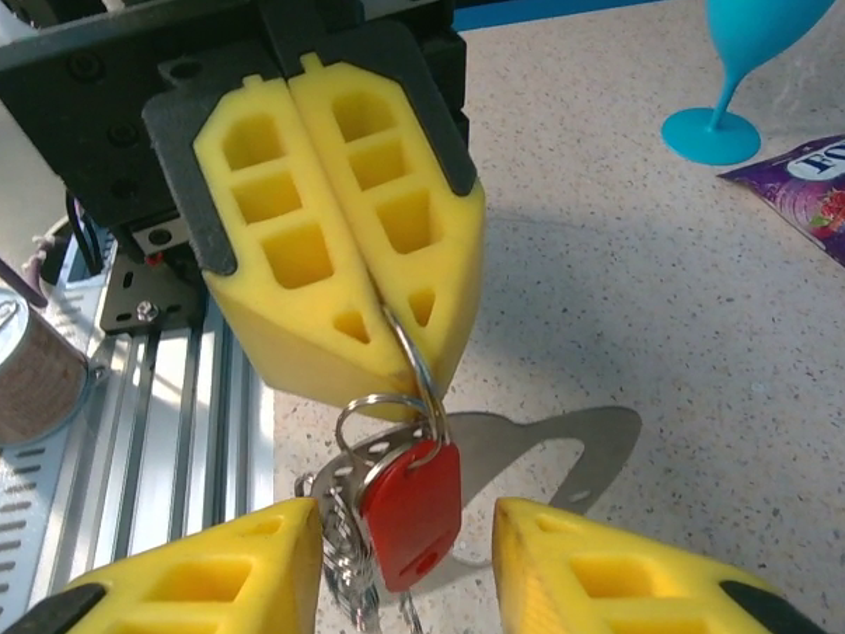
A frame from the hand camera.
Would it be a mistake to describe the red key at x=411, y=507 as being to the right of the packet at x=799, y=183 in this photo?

yes

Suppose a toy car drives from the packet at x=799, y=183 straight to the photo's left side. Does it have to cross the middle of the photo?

yes

